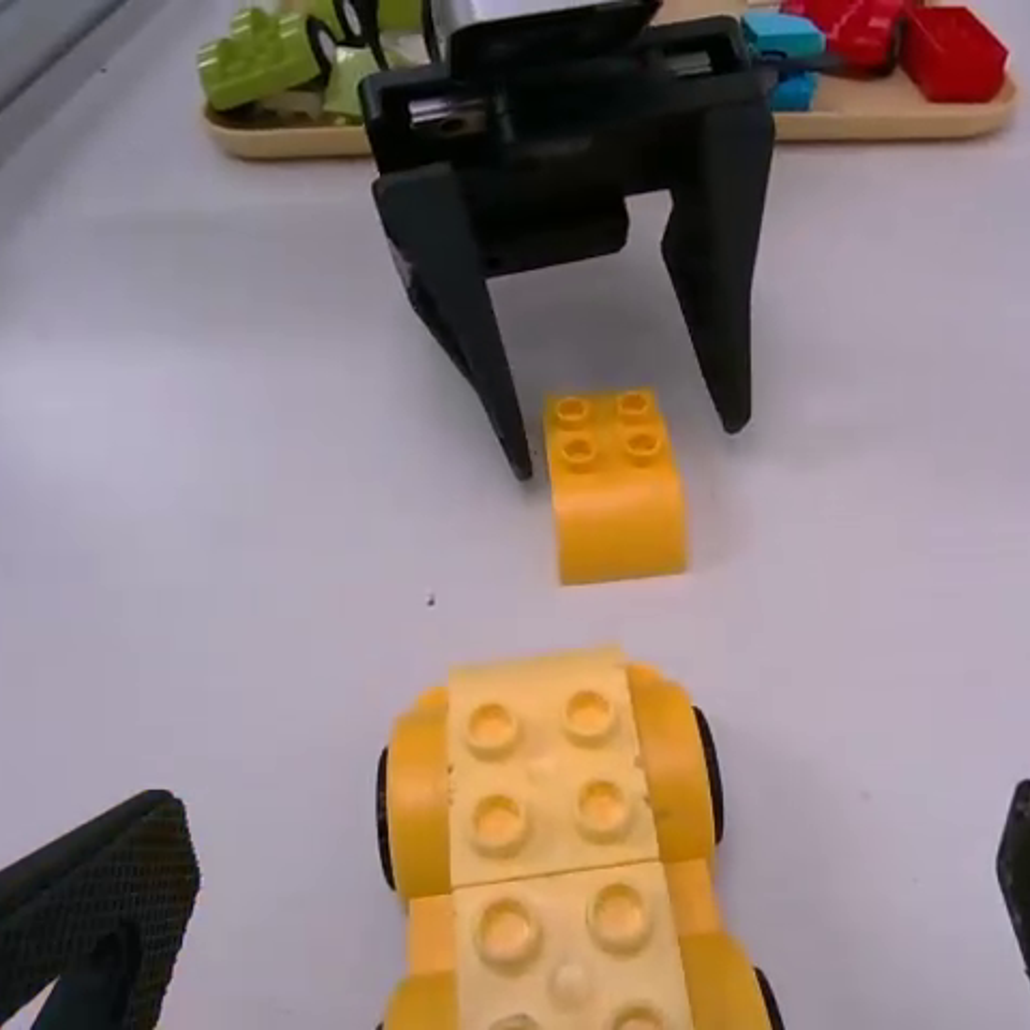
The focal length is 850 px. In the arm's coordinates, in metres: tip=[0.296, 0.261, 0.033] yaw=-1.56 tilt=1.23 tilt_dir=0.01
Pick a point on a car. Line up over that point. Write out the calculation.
Car: at (554, 816)
Where the gripper would land: (596, 935)
Gap right in the picture ≈ -0.006 m
Gap up in the picture ≈ 0.017 m
Picture right, in the arm's axes = (cos(yaw), sin(yaw)) = (cos(-1.56), sin(-1.56)) = (0.011, -1.000)
Picture up, in the arm's axes = (-sin(yaw), cos(yaw)) = (1.000, 0.011)
Move = gap right * picture right + gap up * picture up = -0.006 * (0.011, -1.000) + 0.017 * (1.000, 0.011) = (0.017, 0.006) m
New position = tip + move = (0.296, 0.261) + (0.017, 0.006) = (0.313, 0.267) m
Distance to move = sqrt(0.017^2 + 0.006^2) = 0.018 m
Lined up to begin with (within 0.02 m)? 0.018 < 0.02, so yes
